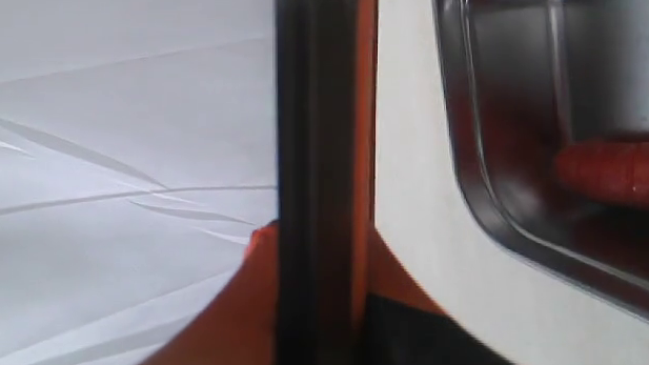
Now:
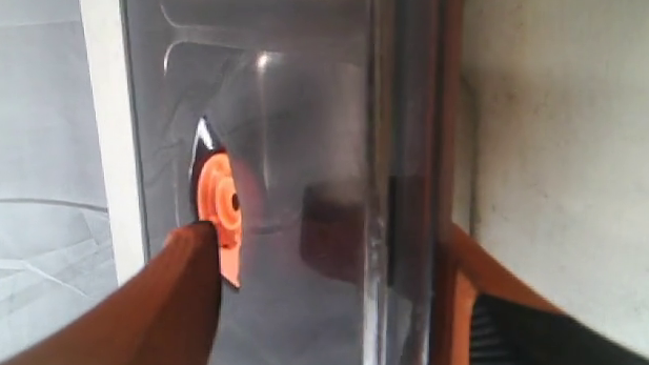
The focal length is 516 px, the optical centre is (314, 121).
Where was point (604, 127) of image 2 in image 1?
out of view
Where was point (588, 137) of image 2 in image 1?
out of view
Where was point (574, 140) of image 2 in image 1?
out of view
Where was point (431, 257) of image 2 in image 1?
on the gripper
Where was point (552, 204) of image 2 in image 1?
out of view
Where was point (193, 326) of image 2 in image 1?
on the gripper
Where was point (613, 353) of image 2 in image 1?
on the gripper
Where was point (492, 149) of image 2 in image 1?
out of view
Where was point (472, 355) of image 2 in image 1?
on the gripper
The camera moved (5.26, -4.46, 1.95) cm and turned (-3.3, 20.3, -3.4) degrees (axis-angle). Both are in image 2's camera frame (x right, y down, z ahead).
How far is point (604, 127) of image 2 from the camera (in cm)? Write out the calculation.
Match in image 1: out of view, so can't triangulate
Estimated depth ≈ 14.1 cm
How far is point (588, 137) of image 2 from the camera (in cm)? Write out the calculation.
Match in image 1: out of view, so can't triangulate
Estimated depth ≈ 14.4 cm
